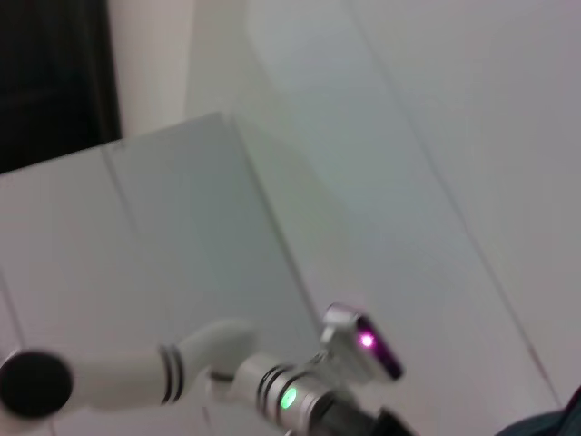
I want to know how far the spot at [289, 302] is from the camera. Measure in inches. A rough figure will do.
roughly 55 in

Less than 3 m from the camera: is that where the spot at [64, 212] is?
yes

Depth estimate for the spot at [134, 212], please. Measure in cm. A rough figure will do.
roughly 139 cm

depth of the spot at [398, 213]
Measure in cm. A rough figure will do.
roughly 88 cm

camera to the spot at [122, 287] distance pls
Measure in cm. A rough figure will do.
roughly 135 cm

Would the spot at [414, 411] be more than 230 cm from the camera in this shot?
no

